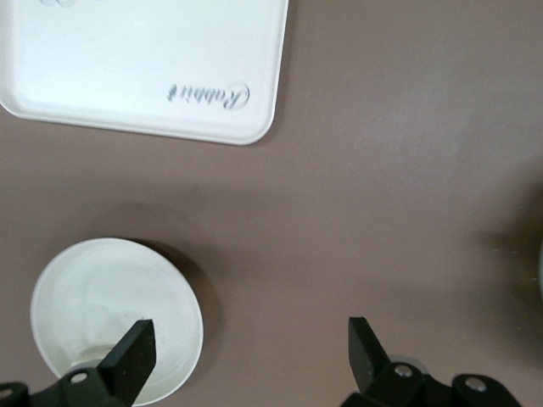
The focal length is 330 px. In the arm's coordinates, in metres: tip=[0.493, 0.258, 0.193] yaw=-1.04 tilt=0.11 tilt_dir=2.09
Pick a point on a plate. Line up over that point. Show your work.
Plate: pixel (104, 284)
Going straight down, the gripper lands at: (281, 239)
Error right in the picture ≈ -0.204 m
Error up in the picture ≈ -0.055 m
Picture right, in the arm's axes = (cos(yaw), sin(yaw)) = (cos(-1.04), sin(-1.04)) = (0.506, -0.862)
Picture up, in the arm's axes = (-sin(yaw), cos(yaw)) = (0.862, 0.506)
Move = error right × picture right + error up × picture up = -0.204 × (0.506, -0.862) + (-0.055) × (0.862, 0.506) = (-0.151, 0.148) m
Goal = tip + move = (0.493, 0.258) + (-0.151, 0.148) = (0.342, 0.406) m
Distance to move = √((-0.151)² + 0.148²) = 0.211 m
Lined up before moving (within 0.02 m)? 0.211 ≥ 0.02, so no
